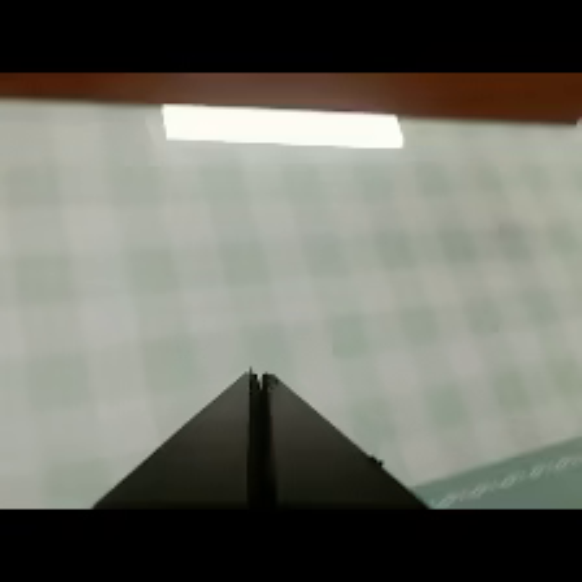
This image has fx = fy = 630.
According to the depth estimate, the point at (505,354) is 0.576 meters from the camera.
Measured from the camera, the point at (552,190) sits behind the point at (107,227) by 0.217 meters.
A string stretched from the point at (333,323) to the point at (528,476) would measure 0.218 meters.
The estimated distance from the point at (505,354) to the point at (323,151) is 0.251 meters.
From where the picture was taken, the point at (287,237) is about 0.524 meters away.
